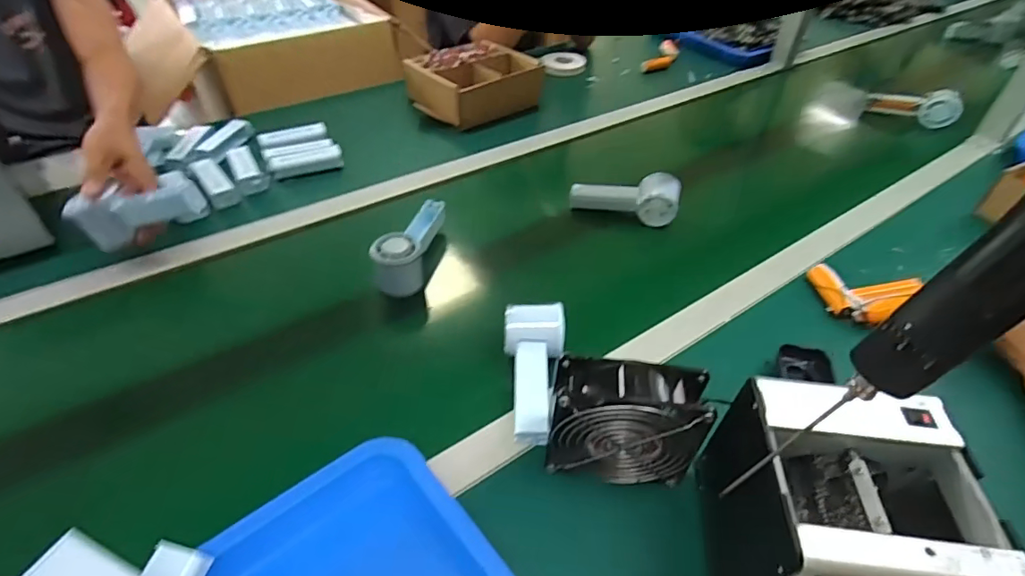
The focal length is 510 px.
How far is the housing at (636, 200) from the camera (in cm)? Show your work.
Opposite edges: (571, 186), (678, 211)
True size: about 16.0 cm
Size in pixels = sqrt((678 - 571)^2 + (211 - 186)^2) = 110 px
Depth = focal length * true size / size in pixels = 510 * 16.0 / 110 = 74.2 cm
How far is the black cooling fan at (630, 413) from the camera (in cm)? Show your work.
Opposite edges: (551, 418), (716, 418)
True size: about 13.3 cm
Size in pixels = 716 - 551 = 165 px
Depth = focal length * true size / size in pixels = 510 * 13.3 / 165 = 41.1 cm
